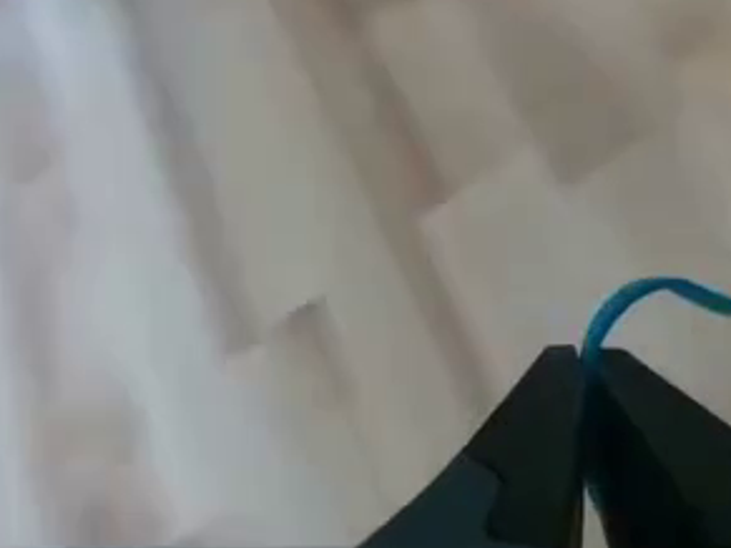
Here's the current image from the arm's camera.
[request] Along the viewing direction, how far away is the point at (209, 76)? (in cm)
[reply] 31.5 cm.
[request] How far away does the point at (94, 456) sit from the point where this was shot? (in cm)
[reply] 32.0 cm.
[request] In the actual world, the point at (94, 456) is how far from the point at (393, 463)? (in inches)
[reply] 5.2 in.
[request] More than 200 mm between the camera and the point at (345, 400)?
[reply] Yes.
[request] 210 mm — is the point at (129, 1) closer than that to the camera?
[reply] No.
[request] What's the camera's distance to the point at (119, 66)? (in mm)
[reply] 350 mm.
